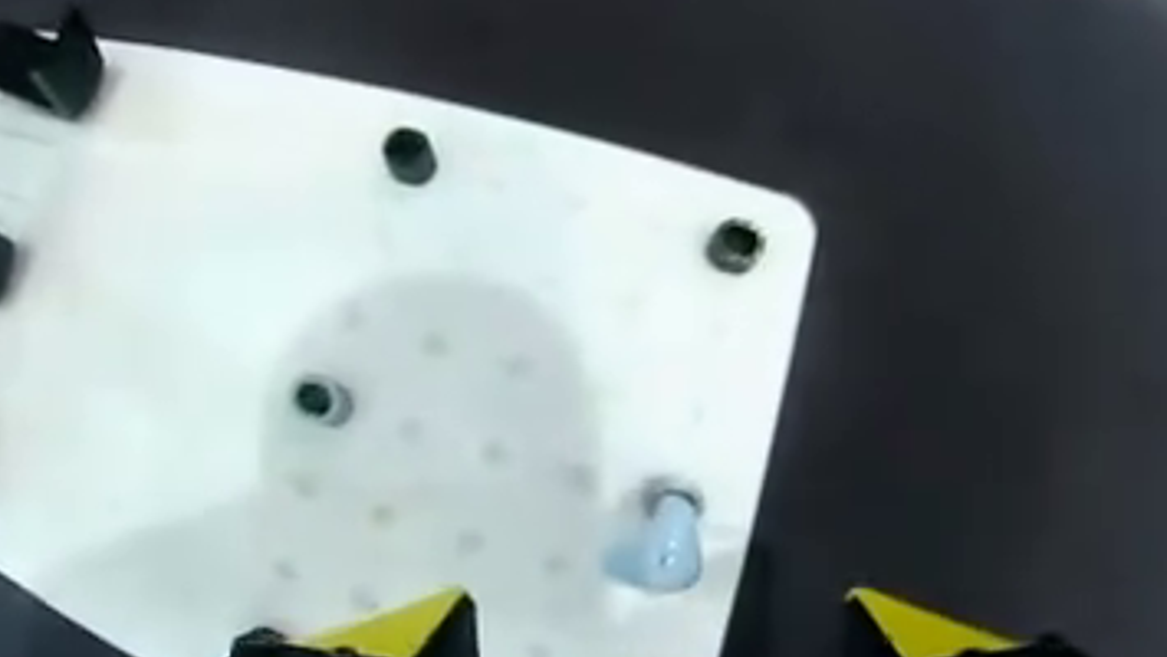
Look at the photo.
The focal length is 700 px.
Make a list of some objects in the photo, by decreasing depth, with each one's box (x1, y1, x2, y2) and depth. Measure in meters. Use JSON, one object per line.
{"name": "black hex nut", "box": [707, 220, 766, 276], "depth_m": 0.157}
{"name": "black hex nut", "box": [381, 128, 437, 187], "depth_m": 0.148}
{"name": "black hex nut", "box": [293, 374, 355, 427], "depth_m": 0.134}
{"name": "light blue plastic part", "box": [605, 489, 703, 595], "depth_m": 0.126}

